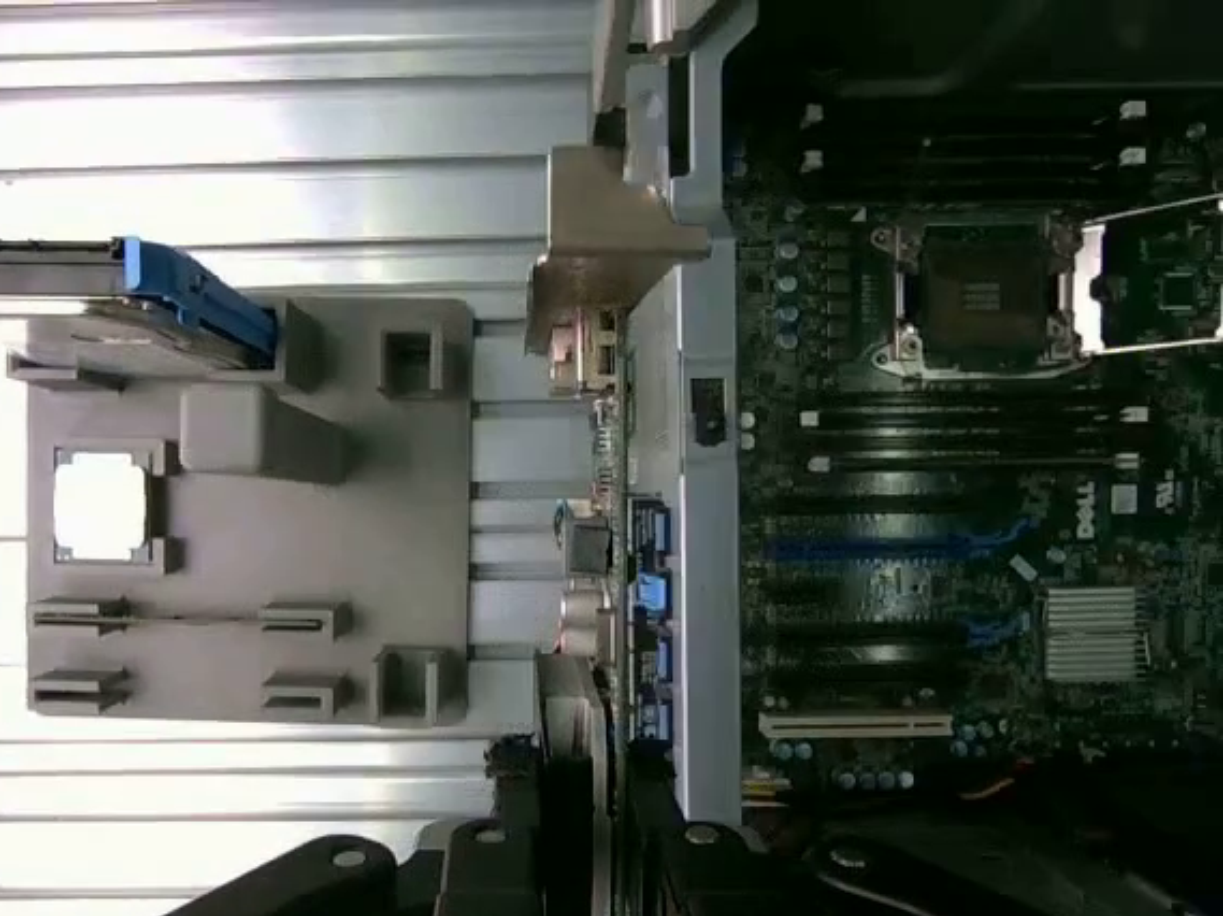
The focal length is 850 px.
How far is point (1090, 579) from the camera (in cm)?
38.7
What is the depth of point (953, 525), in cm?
38.6
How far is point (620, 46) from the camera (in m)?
0.306
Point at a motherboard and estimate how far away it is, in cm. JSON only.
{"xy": [981, 360], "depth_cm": 38.3}
